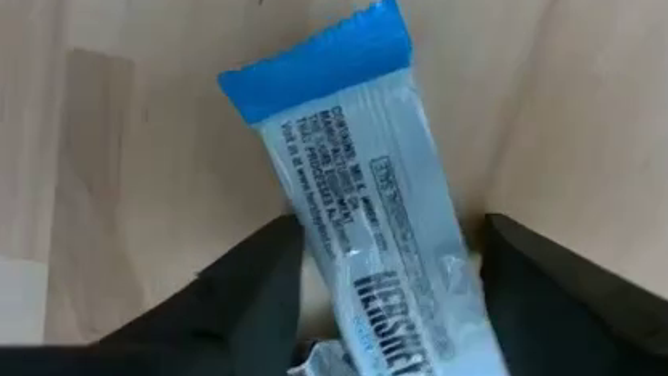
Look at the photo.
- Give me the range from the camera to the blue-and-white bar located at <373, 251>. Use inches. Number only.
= 4
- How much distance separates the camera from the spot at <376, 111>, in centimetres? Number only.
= 9
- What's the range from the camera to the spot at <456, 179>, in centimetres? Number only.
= 10
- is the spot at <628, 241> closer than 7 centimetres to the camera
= Nope
